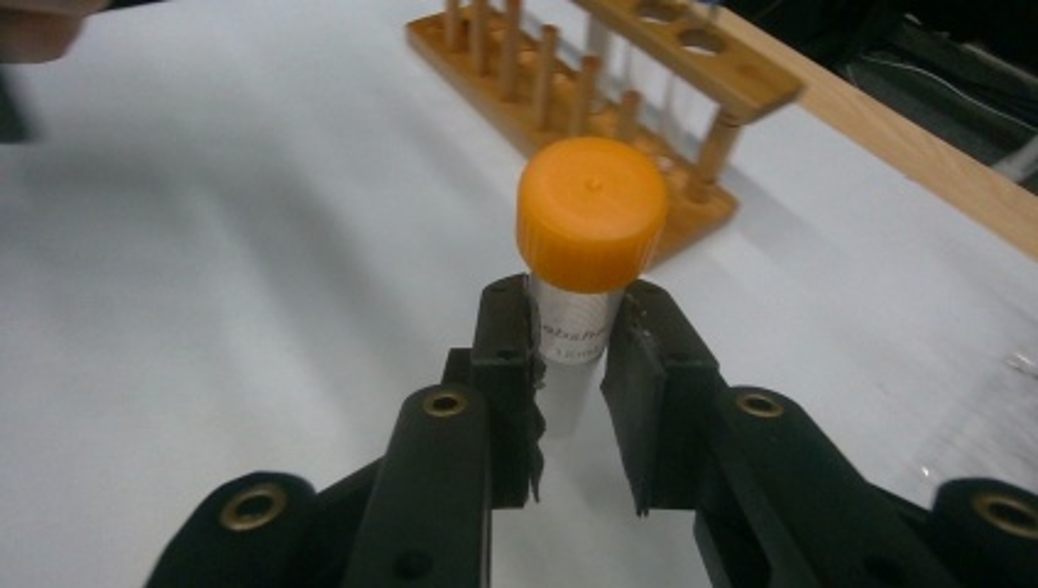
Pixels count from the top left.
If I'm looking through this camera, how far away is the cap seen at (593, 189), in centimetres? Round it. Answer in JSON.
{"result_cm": 6}

